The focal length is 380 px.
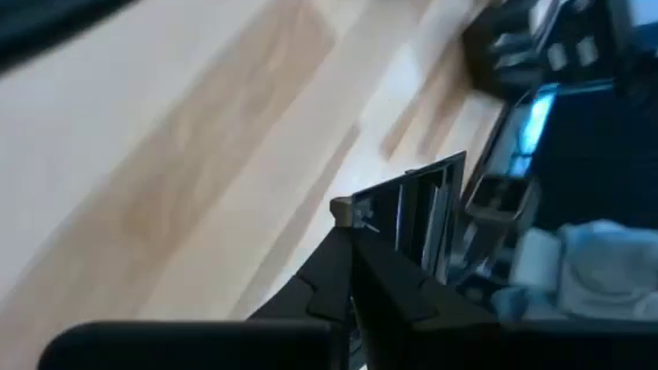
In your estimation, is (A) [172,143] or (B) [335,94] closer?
(A) [172,143]

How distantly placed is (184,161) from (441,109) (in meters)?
0.218

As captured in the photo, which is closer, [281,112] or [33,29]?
[33,29]

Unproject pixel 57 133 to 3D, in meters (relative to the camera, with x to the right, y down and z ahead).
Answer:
(-0.106, -0.020, 0.143)

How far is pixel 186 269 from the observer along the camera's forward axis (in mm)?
181

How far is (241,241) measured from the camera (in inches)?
7.88

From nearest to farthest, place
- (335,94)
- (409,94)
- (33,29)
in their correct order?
(33,29) < (335,94) < (409,94)

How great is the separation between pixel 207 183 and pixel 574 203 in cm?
225.1

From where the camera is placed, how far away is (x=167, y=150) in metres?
0.172

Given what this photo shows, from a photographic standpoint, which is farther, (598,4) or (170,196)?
(598,4)

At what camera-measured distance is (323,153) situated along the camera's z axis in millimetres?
233

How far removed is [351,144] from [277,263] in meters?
0.090

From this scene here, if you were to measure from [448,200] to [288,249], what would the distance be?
0.112 metres

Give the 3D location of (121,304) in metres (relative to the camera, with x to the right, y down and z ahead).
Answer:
(-0.091, 0.053, 0.163)

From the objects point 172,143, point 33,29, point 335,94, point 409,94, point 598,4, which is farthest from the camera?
point 598,4

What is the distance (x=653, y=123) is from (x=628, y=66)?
179.4 centimetres

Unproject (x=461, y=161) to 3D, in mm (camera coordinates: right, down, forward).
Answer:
(47, -9, 137)

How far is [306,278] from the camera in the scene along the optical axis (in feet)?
0.241

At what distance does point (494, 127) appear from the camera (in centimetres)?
37.6

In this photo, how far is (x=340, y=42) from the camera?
0.237 m

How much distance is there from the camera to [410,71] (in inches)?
11.21

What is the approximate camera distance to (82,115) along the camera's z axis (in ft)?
0.486

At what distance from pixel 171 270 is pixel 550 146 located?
98.89 inches
